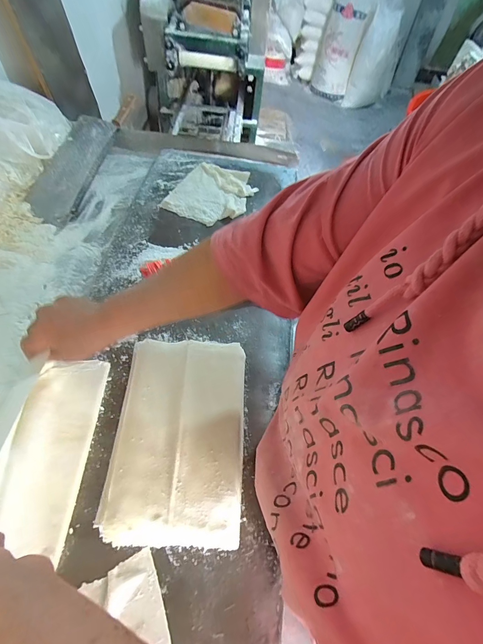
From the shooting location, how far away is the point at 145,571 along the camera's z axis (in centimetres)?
36.5

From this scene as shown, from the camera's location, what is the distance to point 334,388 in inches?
8.46

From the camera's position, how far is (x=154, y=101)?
1.775 metres

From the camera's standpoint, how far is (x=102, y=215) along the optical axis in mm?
705

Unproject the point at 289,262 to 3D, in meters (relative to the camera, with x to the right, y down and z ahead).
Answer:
(0.047, -0.058, 0.315)

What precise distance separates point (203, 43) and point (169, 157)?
1121 mm

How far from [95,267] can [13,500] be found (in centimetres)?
39.8

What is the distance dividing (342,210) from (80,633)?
33.6cm

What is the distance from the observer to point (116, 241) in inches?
25.04

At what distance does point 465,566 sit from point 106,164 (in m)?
0.924

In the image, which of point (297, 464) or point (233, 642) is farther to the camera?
point (233, 642)

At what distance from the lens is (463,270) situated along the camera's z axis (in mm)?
163

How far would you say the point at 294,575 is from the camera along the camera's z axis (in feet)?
0.742

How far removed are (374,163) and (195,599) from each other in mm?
464

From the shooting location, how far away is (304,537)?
24.7 cm

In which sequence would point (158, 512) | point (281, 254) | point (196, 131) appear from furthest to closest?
point (196, 131)
point (158, 512)
point (281, 254)

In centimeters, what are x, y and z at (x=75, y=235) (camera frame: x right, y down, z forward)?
(-33.6, -17.5, 66.0)

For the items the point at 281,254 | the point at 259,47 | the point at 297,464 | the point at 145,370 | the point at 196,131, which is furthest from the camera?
the point at 196,131

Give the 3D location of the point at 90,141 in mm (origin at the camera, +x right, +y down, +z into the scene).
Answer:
(-365, -435, 781)

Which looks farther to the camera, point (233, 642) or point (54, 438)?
point (54, 438)

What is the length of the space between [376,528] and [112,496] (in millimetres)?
326

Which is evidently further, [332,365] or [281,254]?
[281,254]

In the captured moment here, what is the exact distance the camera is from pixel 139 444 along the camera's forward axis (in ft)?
1.380
